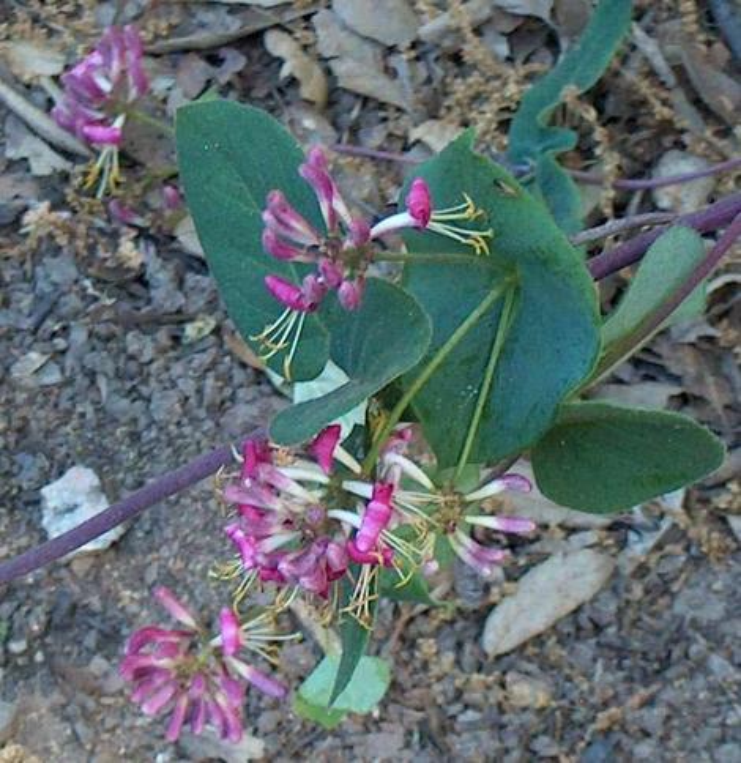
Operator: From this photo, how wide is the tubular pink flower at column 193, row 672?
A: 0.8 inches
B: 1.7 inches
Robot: B
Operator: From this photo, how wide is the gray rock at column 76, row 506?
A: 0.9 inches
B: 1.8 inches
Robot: A
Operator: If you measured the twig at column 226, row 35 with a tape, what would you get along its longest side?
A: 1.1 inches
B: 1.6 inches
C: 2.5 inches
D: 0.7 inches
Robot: C
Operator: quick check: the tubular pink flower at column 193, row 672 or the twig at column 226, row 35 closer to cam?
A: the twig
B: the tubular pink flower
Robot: B
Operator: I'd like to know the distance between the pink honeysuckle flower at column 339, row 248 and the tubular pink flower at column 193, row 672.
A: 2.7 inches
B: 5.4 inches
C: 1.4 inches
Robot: B
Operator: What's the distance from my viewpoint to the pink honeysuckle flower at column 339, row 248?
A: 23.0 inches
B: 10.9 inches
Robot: A
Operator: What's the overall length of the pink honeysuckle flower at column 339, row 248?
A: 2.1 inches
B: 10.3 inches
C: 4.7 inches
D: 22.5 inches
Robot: A
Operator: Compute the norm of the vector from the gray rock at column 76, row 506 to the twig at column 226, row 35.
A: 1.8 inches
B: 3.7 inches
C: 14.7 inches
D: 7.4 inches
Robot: D
